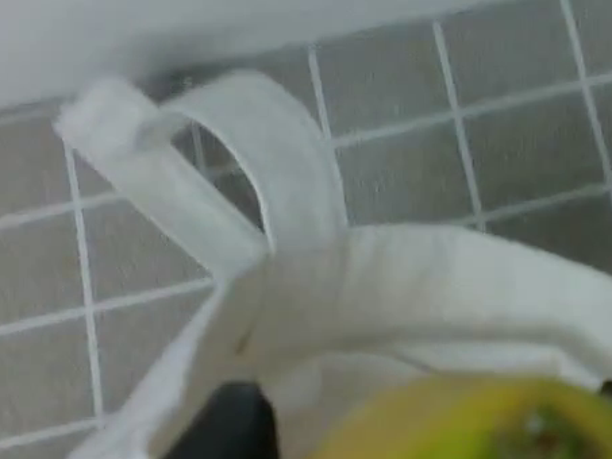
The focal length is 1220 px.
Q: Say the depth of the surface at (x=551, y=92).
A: The distance between the lens and the surface at (x=551, y=92) is 43.8 centimeters.
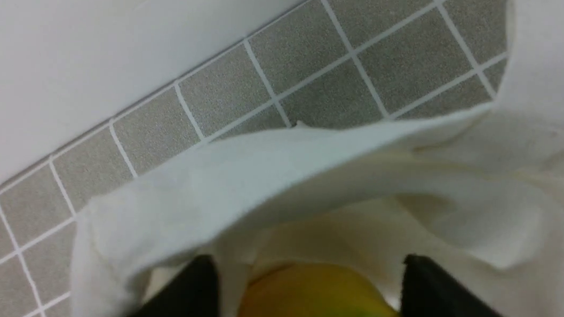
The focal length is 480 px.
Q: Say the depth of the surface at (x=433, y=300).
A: The distance between the lens and the surface at (x=433, y=300) is 9.2 centimeters.
